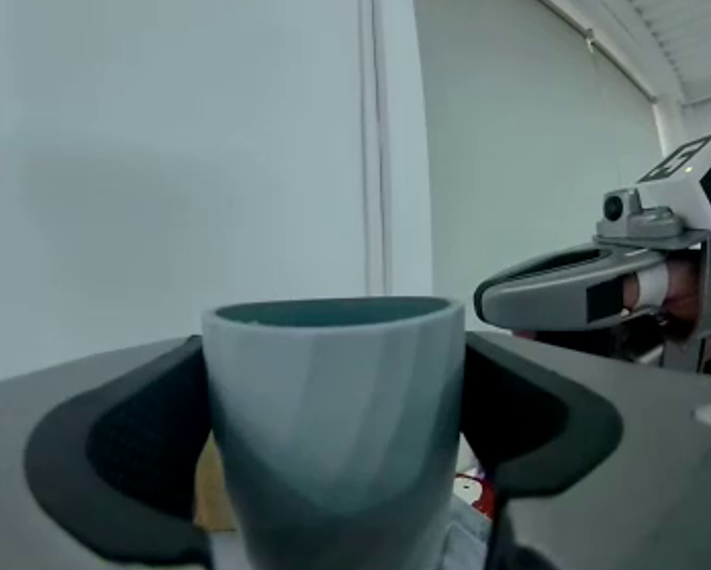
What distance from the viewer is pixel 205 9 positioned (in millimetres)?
342

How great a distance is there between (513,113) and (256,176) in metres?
1.063

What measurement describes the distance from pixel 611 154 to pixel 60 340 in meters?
2.440

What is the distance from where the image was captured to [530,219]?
107.3 cm

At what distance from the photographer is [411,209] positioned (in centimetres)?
54.0

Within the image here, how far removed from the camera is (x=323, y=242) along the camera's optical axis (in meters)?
0.503

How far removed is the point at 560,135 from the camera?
1175mm

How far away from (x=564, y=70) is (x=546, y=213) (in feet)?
2.894

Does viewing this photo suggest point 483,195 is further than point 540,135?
No

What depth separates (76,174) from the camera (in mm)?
311

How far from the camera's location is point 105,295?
0.357 meters

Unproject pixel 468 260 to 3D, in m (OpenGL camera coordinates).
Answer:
(0.344, 0.064, -0.926)

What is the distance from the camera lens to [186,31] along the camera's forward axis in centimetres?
33.9

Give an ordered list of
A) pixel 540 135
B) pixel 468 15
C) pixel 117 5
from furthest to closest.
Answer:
pixel 540 135
pixel 468 15
pixel 117 5

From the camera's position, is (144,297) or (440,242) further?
(440,242)

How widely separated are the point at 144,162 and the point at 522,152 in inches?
47.32

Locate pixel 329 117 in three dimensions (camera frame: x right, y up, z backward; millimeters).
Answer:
(-42, 290, -482)

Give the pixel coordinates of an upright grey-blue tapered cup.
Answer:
(334, 460)
